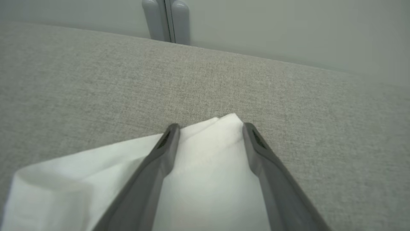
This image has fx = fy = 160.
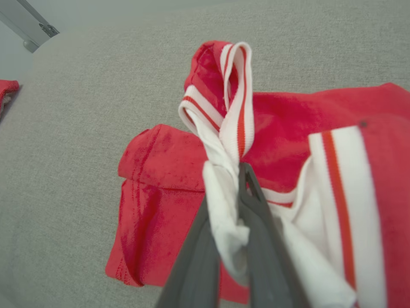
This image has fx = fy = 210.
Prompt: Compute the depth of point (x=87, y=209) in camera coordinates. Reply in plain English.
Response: Maybe 9.3in.

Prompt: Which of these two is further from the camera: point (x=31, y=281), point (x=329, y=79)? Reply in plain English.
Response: I'd go with point (x=31, y=281).

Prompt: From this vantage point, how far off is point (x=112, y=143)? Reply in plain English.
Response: That's 10.2in.

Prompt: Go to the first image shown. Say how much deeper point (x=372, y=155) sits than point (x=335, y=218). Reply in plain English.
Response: by 0.8in

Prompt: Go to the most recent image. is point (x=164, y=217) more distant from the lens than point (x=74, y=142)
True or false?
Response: False.

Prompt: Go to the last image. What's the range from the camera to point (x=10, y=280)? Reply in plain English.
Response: Looks like 10.2in.

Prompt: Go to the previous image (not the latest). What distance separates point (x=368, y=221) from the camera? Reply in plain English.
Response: About 3.3in from the camera.

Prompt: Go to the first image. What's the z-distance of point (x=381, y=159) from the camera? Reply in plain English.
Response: It's roughly 4.0in from the lens.

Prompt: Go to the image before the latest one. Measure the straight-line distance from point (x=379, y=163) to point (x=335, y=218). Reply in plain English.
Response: The distance is about 2.3in.

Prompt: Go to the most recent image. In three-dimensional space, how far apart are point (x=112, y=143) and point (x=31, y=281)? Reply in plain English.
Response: The distance is about 7.0in.

